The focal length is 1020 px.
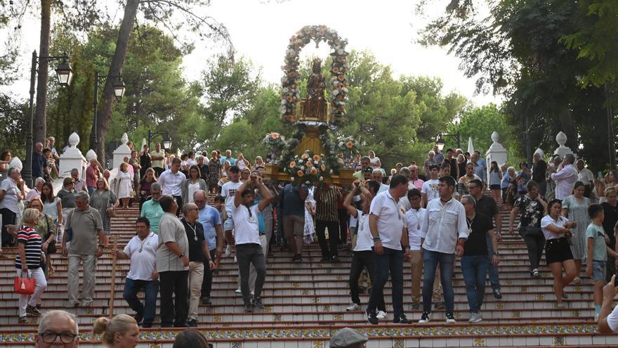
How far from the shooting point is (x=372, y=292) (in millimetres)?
12570

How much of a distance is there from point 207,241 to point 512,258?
210 inches

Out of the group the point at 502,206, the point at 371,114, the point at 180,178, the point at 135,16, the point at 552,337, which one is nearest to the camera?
the point at 552,337

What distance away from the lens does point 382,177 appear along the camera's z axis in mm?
18188

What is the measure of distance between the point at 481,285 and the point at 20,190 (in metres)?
10.5

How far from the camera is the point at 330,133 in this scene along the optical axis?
73.2ft

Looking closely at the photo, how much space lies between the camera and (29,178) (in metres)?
24.1

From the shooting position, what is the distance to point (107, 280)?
16.0 meters

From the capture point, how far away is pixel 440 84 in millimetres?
75625

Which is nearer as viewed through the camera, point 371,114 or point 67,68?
point 67,68

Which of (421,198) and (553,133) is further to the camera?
(553,133)

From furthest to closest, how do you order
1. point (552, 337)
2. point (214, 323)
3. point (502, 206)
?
point (502, 206) > point (214, 323) > point (552, 337)

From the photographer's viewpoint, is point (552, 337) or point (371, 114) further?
point (371, 114)

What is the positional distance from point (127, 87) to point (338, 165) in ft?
150

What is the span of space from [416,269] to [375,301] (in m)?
1.73

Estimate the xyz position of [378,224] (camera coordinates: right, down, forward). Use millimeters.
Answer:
(866, 633, 12727)

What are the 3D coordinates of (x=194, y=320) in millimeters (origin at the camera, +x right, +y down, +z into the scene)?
(-1463, 1861, 12945)

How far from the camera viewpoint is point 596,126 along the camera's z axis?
3105cm

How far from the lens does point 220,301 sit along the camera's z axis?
14664 millimetres

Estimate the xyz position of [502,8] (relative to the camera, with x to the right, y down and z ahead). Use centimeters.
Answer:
(433, -369, 2275)

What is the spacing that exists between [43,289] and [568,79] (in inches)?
501

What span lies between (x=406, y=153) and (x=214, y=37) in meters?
30.7

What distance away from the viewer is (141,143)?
6228cm
